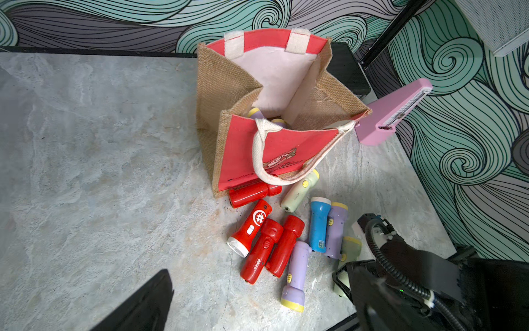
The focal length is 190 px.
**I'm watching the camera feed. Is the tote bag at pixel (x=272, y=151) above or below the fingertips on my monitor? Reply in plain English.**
The tote bag at pixel (x=272, y=151) appears above the fingertips in the picture.

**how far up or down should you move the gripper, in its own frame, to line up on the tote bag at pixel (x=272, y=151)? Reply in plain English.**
It's 2.2 cm down.

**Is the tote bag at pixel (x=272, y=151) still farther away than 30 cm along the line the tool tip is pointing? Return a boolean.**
false

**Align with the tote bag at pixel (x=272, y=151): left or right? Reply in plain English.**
Right, judging by the image.

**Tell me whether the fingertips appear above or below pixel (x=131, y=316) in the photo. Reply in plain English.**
The fingertips appear above pixel (x=131, y=316) in the photo.

